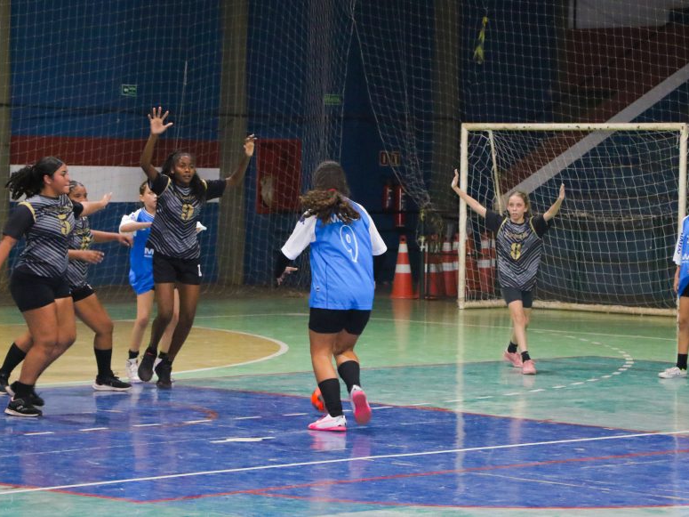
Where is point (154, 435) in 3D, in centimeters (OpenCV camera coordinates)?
(-129, 120, 918)

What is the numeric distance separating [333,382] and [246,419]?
0.92 meters

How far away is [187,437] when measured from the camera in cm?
912

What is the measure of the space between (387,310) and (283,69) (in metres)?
6.75

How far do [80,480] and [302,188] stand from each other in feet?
58.3

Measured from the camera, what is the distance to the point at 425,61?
2642 centimetres

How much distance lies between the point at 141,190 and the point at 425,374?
3.23 metres

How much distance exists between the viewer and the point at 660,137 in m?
24.4

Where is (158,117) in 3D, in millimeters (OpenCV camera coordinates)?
(-1558, -1178, 11303)

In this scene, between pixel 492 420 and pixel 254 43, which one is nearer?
pixel 492 420

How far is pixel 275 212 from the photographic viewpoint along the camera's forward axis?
25.9 metres

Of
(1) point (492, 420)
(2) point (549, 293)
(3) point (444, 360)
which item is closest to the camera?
(1) point (492, 420)

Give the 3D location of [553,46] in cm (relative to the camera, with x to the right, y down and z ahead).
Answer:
(409, -414, 2638)

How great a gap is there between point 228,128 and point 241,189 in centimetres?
117

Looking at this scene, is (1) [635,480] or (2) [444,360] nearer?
(1) [635,480]

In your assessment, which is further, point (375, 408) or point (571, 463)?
point (375, 408)

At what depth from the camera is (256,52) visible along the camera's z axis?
25.7 m

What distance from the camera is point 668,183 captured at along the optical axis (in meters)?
24.1

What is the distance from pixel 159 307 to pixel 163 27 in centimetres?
1394

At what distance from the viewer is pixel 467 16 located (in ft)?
85.3

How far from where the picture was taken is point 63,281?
404 inches

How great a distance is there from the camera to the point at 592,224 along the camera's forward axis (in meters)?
24.1

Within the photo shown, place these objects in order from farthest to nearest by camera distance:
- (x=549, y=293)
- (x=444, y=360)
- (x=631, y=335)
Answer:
(x=549, y=293), (x=631, y=335), (x=444, y=360)
